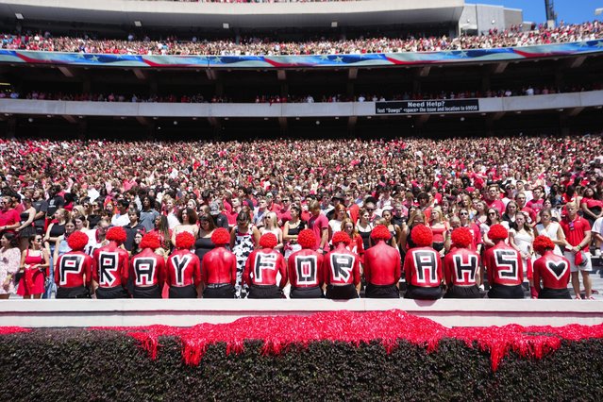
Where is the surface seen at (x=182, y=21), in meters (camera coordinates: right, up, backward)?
(-11.07, 16.74, -36.03)

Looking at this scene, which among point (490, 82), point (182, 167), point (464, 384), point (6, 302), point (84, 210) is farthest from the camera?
point (490, 82)

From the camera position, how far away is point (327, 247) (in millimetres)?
7637

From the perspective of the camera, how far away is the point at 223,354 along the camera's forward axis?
153 inches

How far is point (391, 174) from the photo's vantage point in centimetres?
1728

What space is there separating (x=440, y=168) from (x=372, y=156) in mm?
4092

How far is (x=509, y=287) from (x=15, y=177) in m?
18.6

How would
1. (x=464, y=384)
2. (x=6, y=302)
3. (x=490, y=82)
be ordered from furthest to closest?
(x=490, y=82) > (x=6, y=302) > (x=464, y=384)

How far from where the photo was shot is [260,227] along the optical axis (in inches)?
307

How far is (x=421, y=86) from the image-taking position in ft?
107

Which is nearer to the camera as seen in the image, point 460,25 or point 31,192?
point 31,192

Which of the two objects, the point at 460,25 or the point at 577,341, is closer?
the point at 577,341

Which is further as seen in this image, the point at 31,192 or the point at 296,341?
the point at 31,192

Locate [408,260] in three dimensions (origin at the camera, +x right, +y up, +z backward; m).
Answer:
(1.49, -0.84, -5.41)

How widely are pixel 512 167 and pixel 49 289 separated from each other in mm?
18787

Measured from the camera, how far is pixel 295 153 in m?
23.4

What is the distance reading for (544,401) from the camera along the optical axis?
3.80 metres

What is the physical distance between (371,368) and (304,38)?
37.4m

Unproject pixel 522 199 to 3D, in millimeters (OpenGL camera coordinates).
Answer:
(4645, 30, -8141)

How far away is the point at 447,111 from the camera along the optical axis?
29031mm

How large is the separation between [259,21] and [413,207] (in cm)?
3300

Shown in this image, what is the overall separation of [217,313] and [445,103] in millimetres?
28118

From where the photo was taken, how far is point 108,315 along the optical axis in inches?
207
